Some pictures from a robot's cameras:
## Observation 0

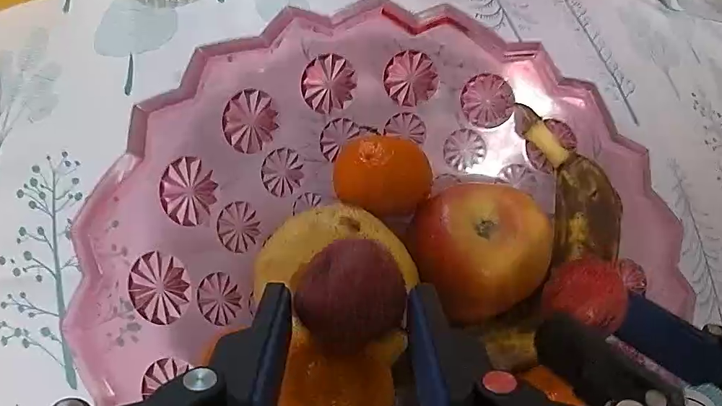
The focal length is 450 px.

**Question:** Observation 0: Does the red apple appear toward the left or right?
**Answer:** right

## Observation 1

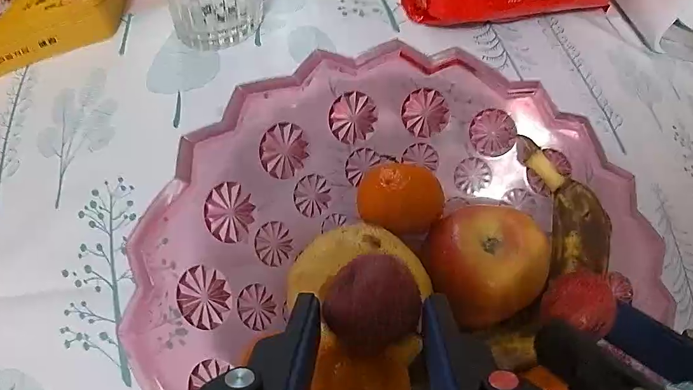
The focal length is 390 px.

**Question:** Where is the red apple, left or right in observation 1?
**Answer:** right

